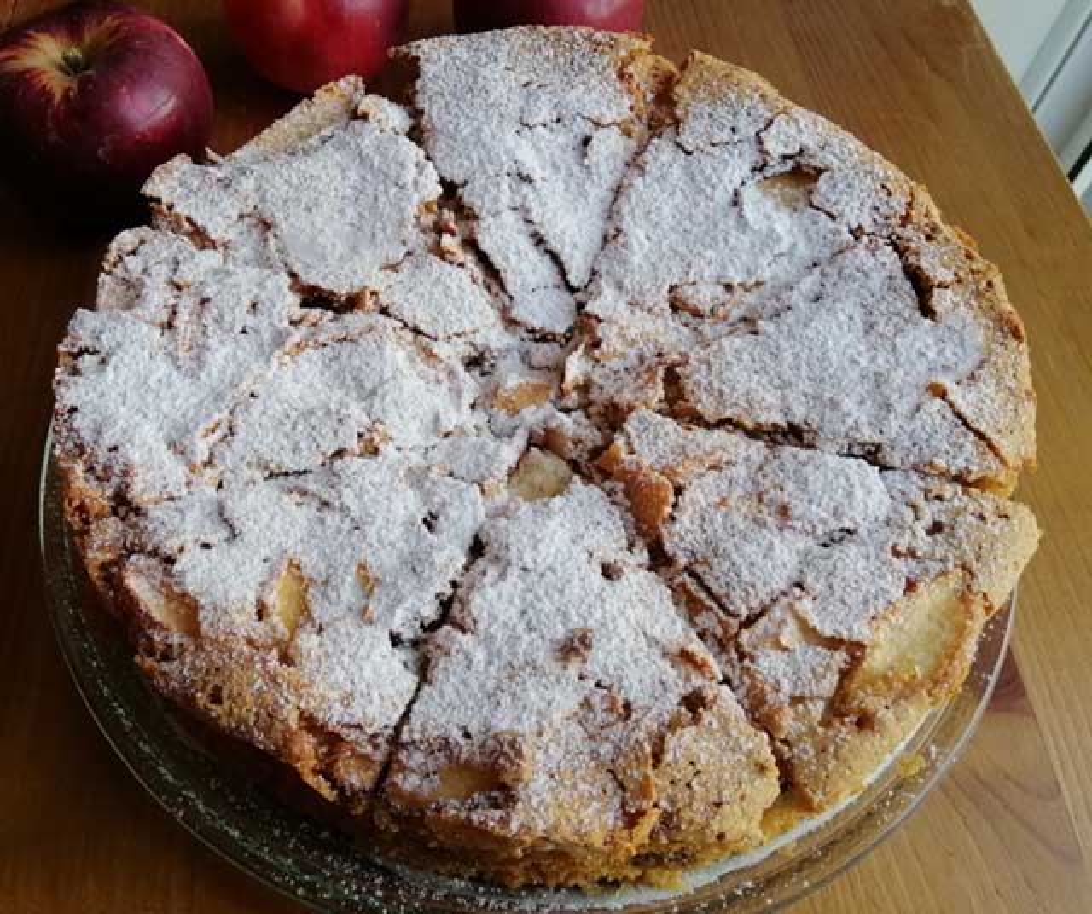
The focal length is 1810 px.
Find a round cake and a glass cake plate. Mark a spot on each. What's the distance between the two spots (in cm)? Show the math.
Round cake: pixel (551, 457), depth ≈ 48.7 cm
Glass cake plate: pixel (394, 885), depth ≈ 44.2 cm
Difference across the image ≈ 11.1 cm
Depth difference = 48.7 − 44.2 = 4.5 cm
Straight-line distance = √(difference across the image² + depth difference²) = √(11.1² + 4.5²) = 12.0 cm
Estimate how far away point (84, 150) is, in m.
0.547
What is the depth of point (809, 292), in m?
0.506
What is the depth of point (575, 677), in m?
0.438
